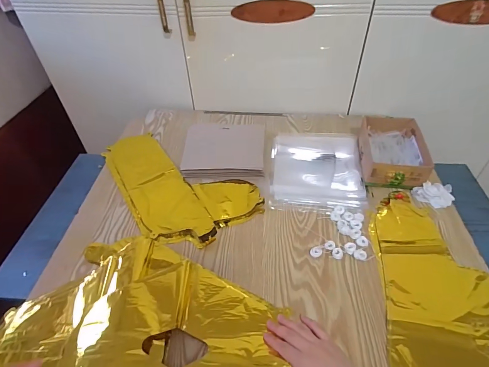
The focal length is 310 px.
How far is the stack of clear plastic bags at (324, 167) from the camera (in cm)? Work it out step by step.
Edges: (270, 187), (365, 187)
Real size: about 22.9 cm
Apparent size = 365 - 270 = 95 px
Distance = focal length * real size / apparent size = 310 * 22.9 / 95 = 74.7 cm
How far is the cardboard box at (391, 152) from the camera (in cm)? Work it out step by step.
Edges: (359, 153), (430, 153)
Real size: about 16.5 cm
Apparent size = 430 - 359 = 71 px
Distance = focal length * real size / apparent size = 310 * 16.5 / 71 = 72.0 cm
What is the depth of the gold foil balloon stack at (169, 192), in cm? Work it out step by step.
Edges: (104, 153), (245, 220)
Real size: about 36.5 cm
Apparent size = sqrt((245 - 104)^2 + (220 - 153)^2) = 156 px
Distance = focal length * real size / apparent size = 310 * 36.5 / 156 = 72.5 cm
